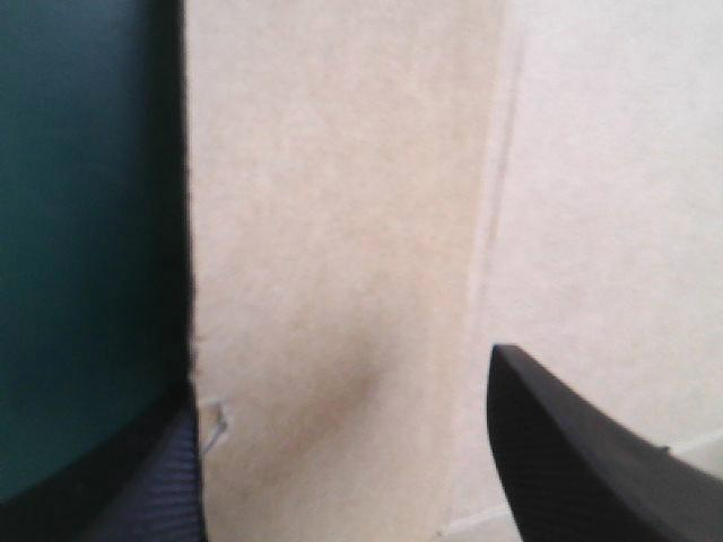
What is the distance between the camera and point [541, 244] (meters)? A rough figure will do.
Roughly 0.19 meters
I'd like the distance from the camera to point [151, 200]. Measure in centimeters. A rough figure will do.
Roughly 13 centimeters
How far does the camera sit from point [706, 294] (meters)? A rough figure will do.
Roughly 0.23 meters
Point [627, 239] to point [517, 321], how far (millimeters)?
Roughly 51 millimeters
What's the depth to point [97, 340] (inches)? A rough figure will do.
Roughly 5 inches
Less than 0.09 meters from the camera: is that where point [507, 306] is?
Nope
